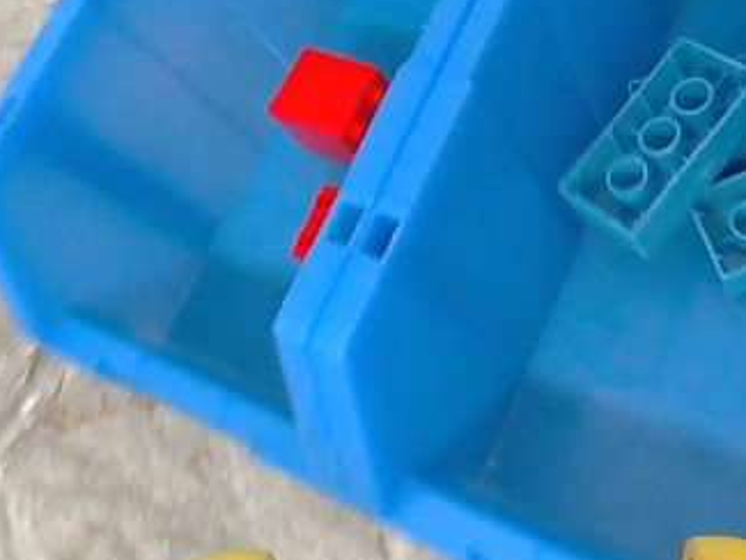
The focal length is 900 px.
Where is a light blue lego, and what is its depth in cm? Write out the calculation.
Pixel: (698, 106)
Endpoints: (625, 106), (711, 178)
Size in the image = √((711 − 625)² + (178 − 106)²) = 112 px
Real size ≈ 3.6 cm
Distance from the camera = focal length × real size / size in the image = 900 × 3.6 / 112 = 28.9 cm
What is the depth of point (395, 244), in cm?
22.0
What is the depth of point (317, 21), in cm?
39.9
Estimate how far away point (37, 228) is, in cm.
30.7
